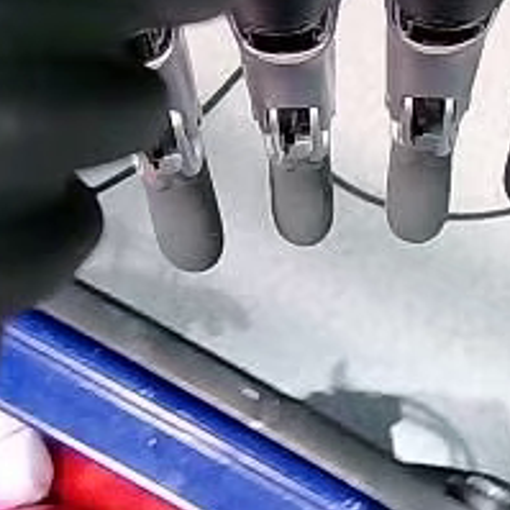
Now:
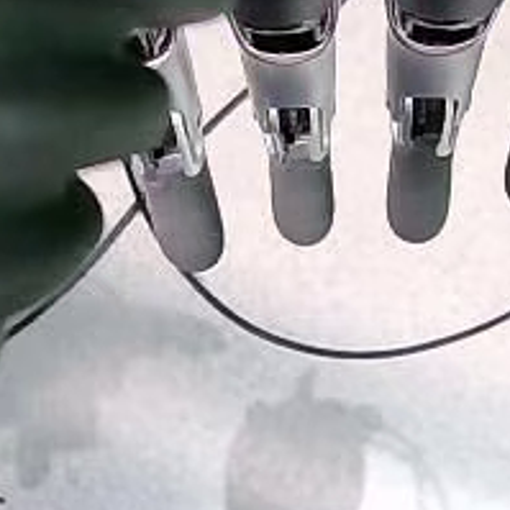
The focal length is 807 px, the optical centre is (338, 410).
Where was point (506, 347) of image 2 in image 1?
out of view
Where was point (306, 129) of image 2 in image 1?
on the gripper
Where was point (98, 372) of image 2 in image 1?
hidden
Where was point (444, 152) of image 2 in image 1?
on the gripper
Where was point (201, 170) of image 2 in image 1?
on the gripper
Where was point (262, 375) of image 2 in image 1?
[353, 229]
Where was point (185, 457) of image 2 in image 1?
[279, 296]
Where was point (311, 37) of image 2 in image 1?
on the gripper
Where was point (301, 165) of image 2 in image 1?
on the gripper
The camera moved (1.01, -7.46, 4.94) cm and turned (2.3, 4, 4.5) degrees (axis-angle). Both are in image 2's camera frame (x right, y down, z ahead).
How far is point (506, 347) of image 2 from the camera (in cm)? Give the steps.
In image 1: out of view, so can't triangulate
Depth by eye ≈ 48.3 cm
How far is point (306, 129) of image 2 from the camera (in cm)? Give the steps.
In image 1: it moves with the camera, so can't triangulate
Depth by eye ≈ 13.8 cm
